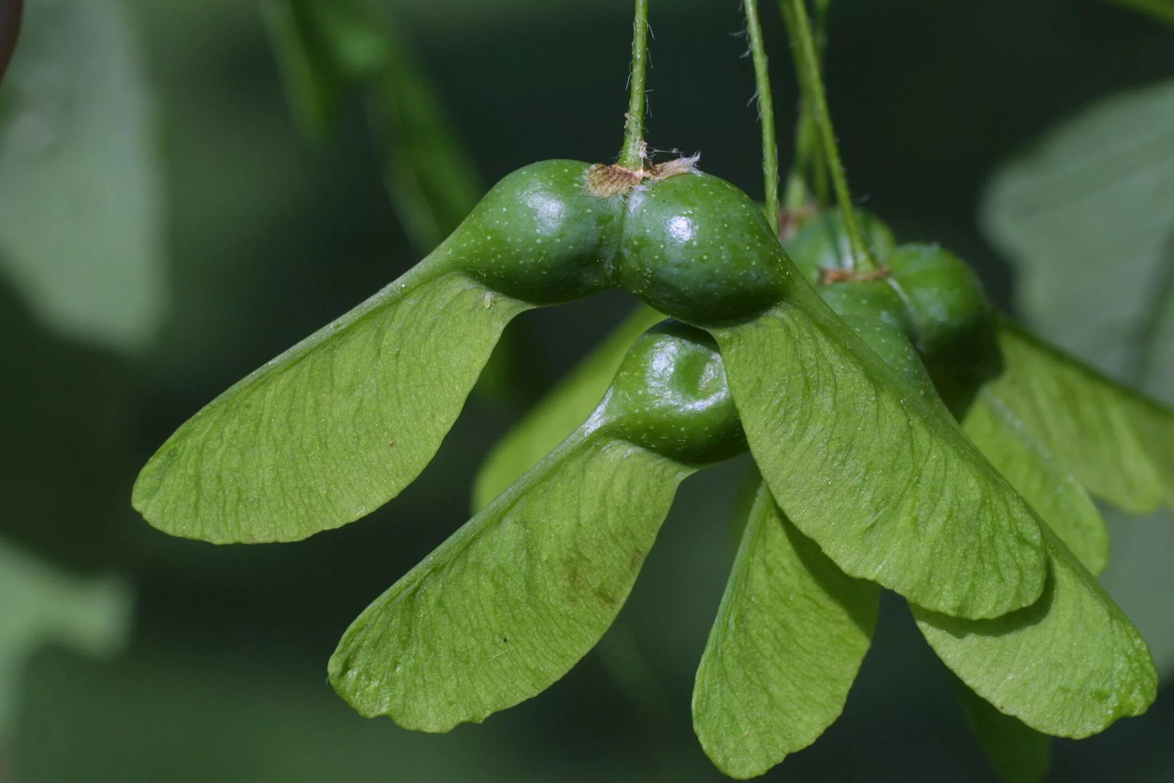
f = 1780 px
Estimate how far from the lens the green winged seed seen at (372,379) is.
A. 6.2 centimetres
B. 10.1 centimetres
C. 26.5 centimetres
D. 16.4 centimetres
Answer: B
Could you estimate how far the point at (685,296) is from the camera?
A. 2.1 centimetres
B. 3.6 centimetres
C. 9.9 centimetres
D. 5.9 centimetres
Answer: C
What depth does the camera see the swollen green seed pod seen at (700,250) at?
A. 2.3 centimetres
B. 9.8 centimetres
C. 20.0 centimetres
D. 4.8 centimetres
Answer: B
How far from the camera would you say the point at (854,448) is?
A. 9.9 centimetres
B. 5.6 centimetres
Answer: A
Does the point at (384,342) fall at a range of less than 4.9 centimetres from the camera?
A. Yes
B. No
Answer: B
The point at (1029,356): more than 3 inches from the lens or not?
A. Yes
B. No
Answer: A
